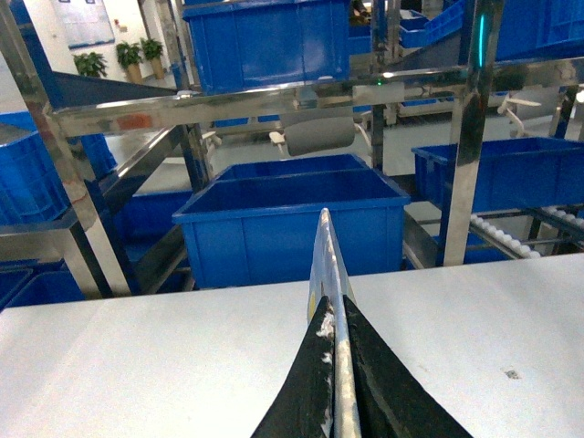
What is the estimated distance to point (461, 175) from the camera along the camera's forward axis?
1.973 ft

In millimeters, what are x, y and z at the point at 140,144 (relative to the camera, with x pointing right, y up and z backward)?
(-456, 240, -1038)

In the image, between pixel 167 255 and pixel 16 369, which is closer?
pixel 16 369

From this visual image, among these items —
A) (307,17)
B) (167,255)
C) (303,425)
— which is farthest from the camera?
(167,255)

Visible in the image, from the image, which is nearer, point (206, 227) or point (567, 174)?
point (206, 227)

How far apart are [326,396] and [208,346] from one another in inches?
22.16

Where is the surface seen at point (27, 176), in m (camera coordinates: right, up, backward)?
(-0.503, 0.098, -0.673)

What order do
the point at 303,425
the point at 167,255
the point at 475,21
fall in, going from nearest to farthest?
the point at 303,425, the point at 475,21, the point at 167,255

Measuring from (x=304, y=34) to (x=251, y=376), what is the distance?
0.675m

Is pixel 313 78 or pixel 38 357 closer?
pixel 38 357

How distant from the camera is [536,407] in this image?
45.2 centimetres

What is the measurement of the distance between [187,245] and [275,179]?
363 mm

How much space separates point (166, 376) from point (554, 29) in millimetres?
752

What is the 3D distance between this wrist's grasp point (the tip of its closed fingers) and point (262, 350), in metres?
0.499

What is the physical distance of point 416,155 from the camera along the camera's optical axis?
1.307 metres

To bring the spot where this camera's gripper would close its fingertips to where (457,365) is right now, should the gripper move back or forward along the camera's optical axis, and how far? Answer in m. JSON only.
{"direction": "forward", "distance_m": 0.411}

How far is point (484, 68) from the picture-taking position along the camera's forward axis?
1.691ft

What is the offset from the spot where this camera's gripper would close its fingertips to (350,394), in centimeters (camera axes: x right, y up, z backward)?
(0.1, -1.0, 2.6)

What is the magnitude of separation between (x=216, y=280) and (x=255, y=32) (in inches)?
20.76

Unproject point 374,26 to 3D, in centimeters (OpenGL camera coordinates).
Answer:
(21.1, 58.9, -106.6)

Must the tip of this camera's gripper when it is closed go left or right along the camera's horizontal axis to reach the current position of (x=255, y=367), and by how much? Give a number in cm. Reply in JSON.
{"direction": "left", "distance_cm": 7.7}

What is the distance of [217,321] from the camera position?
0.629 meters

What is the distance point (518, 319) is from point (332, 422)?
608 mm

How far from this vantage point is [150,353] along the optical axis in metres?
0.583

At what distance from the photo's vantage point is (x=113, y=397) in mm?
520

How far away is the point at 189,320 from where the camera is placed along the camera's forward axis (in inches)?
25.12

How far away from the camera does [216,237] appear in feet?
2.416
